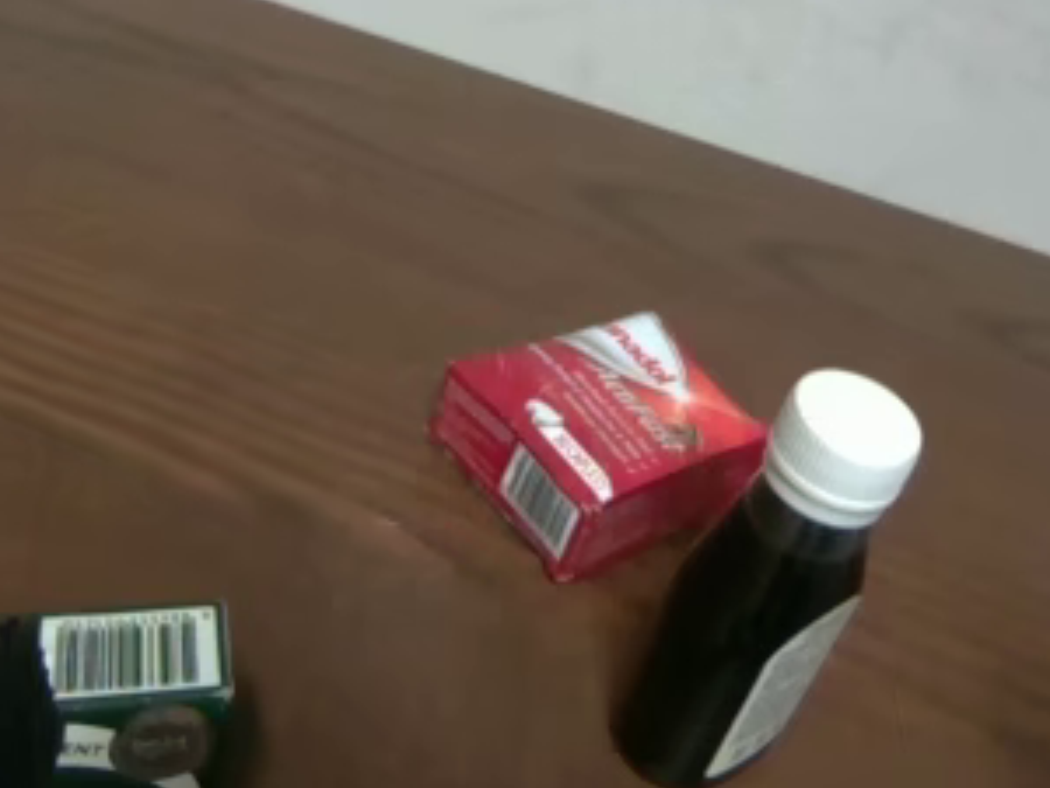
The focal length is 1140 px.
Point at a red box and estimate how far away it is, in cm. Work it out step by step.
Location: (593, 432)
Opposite edges: (527, 348), (678, 527)
Apparent span = √((678 − 527)² + (527 − 348)²) = 234 px
Physical span ≈ 7.2 cm
Depth = focal length × physical span ÷ apparent span = 1140 × 7.2 ÷ 234 = 35.1 cm
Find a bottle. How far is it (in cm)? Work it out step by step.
Location: (761, 597)
Opposite edges: (699, 543), (840, 627)
Apparent span = √((840 − 699)² + (627 − 543)²) = 164 px
Physical span ≈ 3.8 cm
Depth = focal length × physical span ÷ apparent span = 1140 × 3.8 ÷ 164 = 26.4 cm
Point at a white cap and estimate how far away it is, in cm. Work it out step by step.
Location: (848, 436)
Opposite edges: (808, 517), (875, 382)
Apparent span = √((875 − 808)² + (517 − 382)²) = 151 px
Physical span ≈ 3.3 cm
Depth = focal length × physical span ÷ apparent span = 1140 × 3.3 ÷ 151 = 24.9 cm
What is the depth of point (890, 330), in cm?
51.4
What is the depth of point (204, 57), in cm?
56.7
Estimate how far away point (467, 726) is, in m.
0.285
